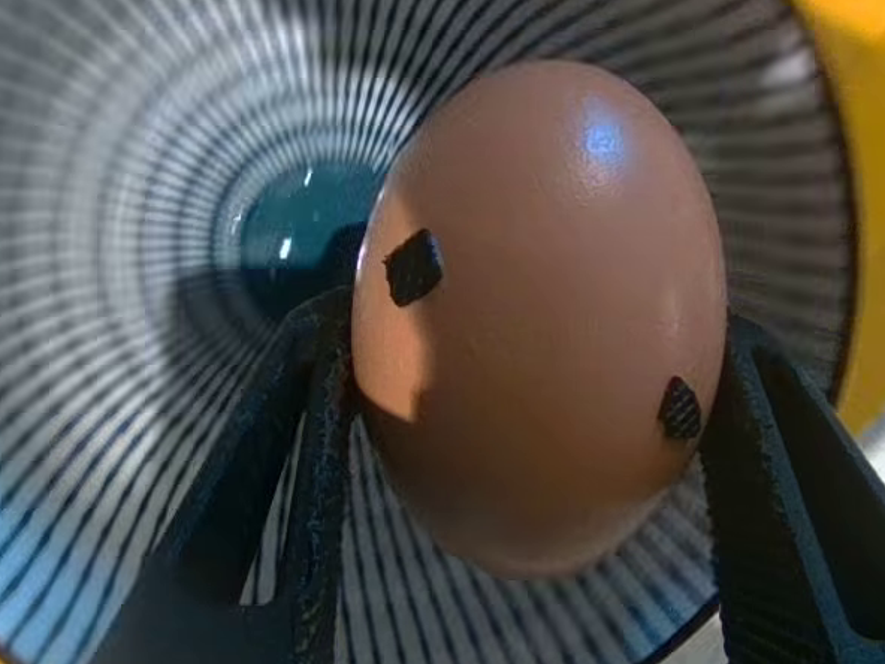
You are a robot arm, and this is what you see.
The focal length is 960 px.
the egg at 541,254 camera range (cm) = 9
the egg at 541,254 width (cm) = 4
